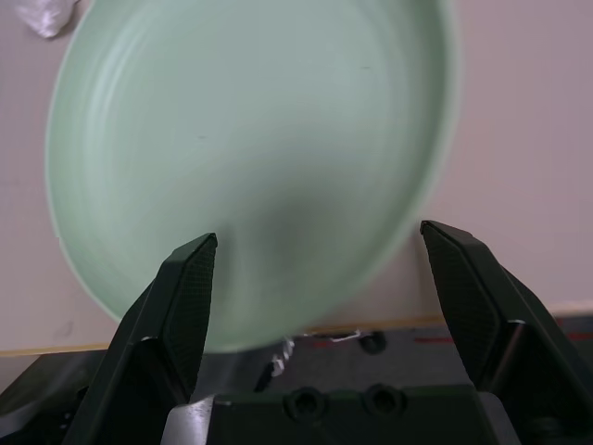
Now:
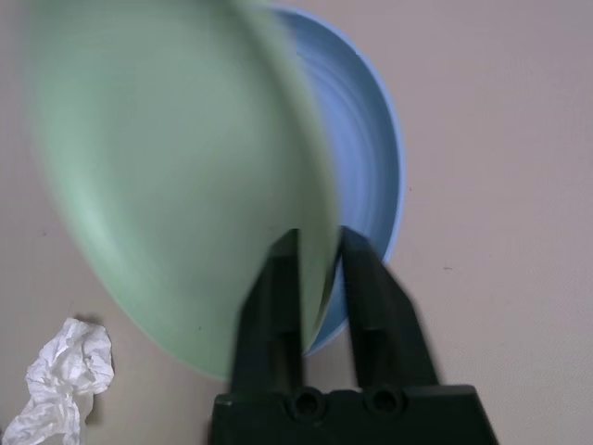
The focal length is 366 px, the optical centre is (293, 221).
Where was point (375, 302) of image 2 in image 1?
on the gripper
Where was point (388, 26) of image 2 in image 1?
out of view
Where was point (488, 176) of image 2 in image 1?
out of view
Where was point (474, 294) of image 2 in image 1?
out of view
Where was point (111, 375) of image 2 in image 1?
out of view
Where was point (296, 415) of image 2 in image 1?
on the gripper
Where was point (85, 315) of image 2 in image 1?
out of view
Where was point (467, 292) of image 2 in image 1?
out of view
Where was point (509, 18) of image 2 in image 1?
out of view
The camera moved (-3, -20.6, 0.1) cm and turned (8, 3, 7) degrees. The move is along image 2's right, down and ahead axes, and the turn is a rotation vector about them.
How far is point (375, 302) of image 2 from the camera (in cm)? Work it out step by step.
Same point in image 1: it moves with the camera, so can't triangulate
Depth by eye: about 9.1 cm
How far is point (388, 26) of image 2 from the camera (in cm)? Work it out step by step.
Same point in image 1: out of view, so can't triangulate
Depth by eye: about 20.9 cm
